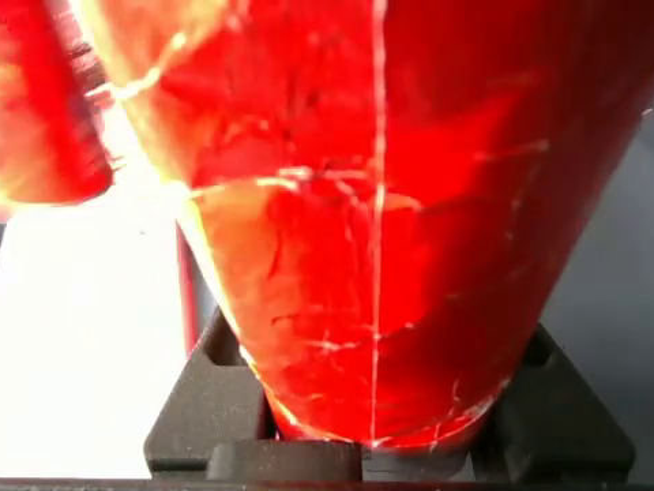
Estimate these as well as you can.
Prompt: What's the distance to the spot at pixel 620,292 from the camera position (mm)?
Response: 226 mm

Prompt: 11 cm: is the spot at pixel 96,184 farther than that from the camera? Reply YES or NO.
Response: YES

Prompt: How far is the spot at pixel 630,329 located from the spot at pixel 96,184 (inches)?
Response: 10.5 in

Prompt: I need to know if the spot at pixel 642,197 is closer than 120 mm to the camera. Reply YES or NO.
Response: NO

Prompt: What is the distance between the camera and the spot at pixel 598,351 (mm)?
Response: 209 mm

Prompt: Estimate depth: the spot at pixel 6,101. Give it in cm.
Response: 18.0 cm

